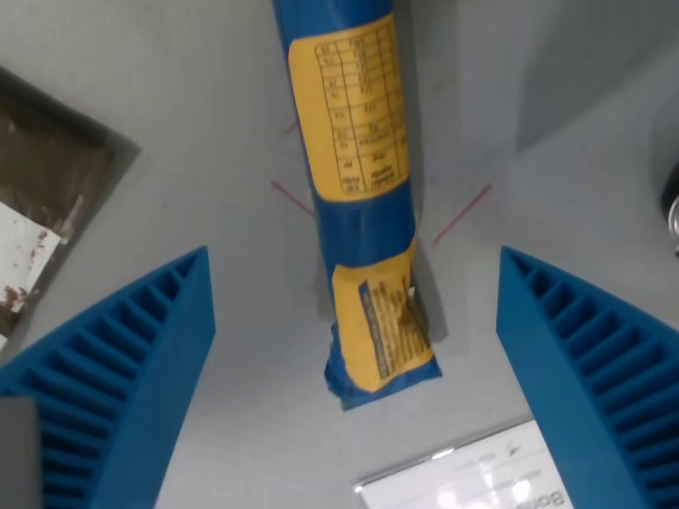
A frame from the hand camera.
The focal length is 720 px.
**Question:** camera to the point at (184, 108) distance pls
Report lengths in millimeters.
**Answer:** ~244 mm

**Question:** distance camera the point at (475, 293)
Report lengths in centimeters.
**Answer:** ~26.8 cm

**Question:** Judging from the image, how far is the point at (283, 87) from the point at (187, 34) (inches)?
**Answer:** ~1.4 in

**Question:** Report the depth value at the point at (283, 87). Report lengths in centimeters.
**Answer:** ~24.0 cm

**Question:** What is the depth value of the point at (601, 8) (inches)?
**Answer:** ~9.0 in

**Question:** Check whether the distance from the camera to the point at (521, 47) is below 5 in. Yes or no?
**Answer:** No

